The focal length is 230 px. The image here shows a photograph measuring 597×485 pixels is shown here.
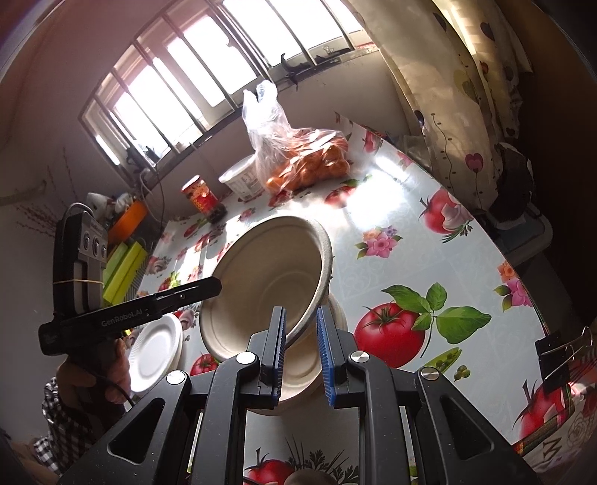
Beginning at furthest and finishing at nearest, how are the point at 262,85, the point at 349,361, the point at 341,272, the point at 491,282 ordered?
the point at 262,85
the point at 341,272
the point at 491,282
the point at 349,361

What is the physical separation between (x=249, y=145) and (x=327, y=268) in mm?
686

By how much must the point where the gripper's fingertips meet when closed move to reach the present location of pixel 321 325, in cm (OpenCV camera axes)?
(0.9, -0.3, -2.8)

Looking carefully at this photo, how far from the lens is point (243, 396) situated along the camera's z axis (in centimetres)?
6.2

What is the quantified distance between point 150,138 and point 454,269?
40.18 inches

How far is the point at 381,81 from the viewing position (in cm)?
51.6

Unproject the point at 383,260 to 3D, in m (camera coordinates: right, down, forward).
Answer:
(0.097, 0.009, 0.250)

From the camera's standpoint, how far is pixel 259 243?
0.215 m

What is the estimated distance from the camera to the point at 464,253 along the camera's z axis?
194 mm

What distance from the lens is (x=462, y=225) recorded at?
0.682 feet

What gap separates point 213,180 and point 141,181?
0.344 metres

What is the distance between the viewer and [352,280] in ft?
0.839

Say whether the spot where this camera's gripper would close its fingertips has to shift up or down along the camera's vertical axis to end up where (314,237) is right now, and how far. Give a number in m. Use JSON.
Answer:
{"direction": "up", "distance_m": 0.048}

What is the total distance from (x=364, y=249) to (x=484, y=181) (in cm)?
34.1

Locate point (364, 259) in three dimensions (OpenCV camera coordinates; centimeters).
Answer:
(7.9, 0.7, 26.6)

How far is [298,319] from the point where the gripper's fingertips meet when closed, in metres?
0.054

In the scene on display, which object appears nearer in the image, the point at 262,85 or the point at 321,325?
the point at 321,325

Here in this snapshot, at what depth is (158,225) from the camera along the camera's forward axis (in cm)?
86.8

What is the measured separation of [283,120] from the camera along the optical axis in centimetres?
37.2

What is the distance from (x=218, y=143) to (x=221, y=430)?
2.640ft

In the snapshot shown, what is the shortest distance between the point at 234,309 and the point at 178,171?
75.6 cm

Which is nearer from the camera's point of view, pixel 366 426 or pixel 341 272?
pixel 366 426

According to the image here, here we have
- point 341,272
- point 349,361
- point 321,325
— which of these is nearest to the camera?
point 349,361

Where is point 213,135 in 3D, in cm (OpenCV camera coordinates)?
(-28.5, -39.8, 66.8)

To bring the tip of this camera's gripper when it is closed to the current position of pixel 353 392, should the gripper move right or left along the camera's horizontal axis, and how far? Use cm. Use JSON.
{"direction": "right", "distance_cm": 1.7}

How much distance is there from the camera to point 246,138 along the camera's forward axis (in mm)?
676

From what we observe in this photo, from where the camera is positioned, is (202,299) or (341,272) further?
(341,272)
